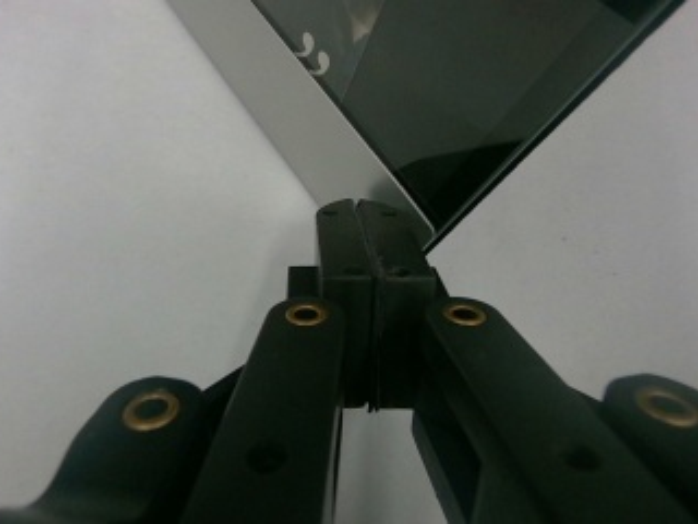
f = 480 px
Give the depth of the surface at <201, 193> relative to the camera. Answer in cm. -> About 12.3 centimeters from the camera.
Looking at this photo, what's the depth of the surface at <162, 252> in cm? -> Estimated at 11.7 centimeters.
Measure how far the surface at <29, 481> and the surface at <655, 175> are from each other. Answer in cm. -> Close to 17.6 centimeters.
